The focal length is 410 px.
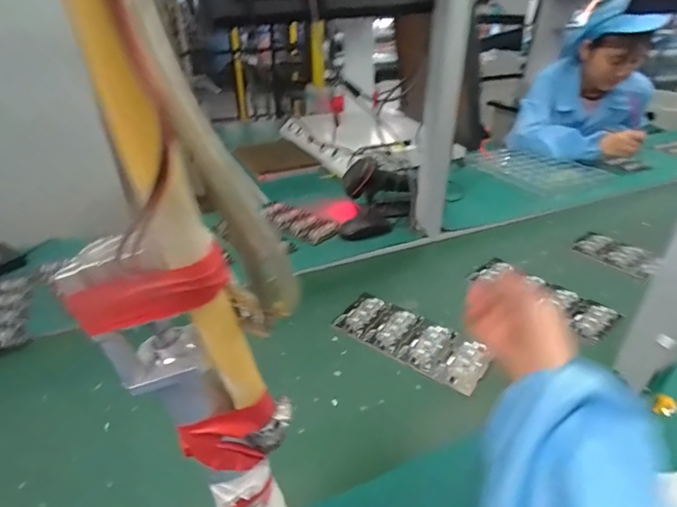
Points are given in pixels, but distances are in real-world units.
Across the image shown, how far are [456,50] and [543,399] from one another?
0.592m

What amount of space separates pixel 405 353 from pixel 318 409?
0.506 feet

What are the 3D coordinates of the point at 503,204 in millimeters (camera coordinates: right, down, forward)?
(426, -126, 1076)

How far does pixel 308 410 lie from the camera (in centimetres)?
50.3

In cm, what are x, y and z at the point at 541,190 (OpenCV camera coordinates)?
(53.3, -16.7, 110.0)

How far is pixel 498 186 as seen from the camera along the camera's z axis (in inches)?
44.68

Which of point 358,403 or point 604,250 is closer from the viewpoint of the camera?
point 358,403

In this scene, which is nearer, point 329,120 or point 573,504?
point 573,504

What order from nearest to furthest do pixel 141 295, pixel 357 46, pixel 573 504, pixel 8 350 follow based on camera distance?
1. pixel 141 295
2. pixel 573 504
3. pixel 8 350
4. pixel 357 46

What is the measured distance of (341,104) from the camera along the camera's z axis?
1.733 m

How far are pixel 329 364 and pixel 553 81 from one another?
1387mm

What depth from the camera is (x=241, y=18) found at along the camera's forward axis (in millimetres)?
574

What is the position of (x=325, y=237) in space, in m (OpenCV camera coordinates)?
(-0.029, -0.033, 0.864)

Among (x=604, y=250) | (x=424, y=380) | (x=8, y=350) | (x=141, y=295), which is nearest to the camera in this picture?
(x=141, y=295)

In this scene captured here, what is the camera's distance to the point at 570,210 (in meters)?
1.013

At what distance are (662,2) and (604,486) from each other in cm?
84.6

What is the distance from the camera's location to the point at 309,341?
0.603m

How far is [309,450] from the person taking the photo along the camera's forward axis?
18.12 inches

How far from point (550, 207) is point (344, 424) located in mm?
814

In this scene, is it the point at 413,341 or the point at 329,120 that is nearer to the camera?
the point at 413,341

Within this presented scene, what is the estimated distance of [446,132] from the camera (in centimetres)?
75.2

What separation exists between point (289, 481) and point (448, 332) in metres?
0.315

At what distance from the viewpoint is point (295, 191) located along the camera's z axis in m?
1.382
